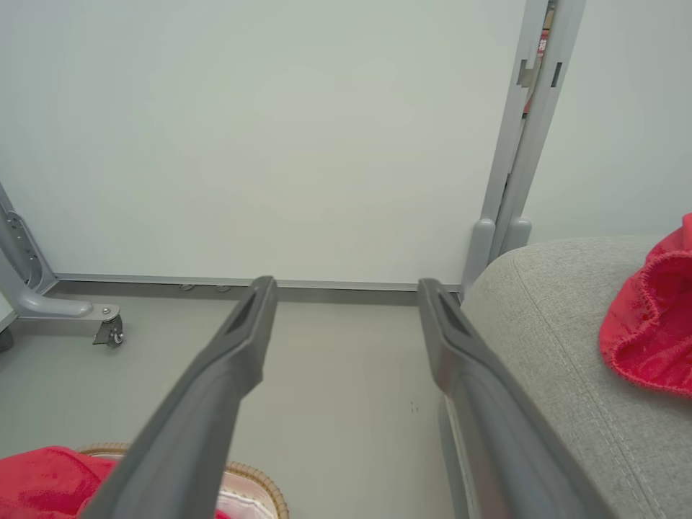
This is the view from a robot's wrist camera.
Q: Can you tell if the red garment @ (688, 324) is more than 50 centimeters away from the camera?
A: Nope.
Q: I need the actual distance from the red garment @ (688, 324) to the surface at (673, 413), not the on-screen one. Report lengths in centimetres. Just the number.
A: 6.8
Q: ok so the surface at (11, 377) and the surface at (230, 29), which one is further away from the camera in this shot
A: surface at (11, 377)
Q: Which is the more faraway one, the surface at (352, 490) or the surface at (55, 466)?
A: surface at (352, 490)
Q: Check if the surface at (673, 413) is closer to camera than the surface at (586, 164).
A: Yep.
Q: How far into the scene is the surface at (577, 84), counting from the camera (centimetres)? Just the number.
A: 56.6
